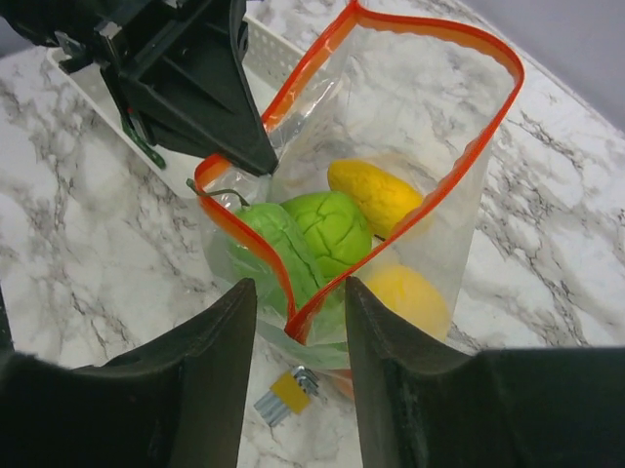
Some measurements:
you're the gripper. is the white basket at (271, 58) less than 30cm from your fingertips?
Nope
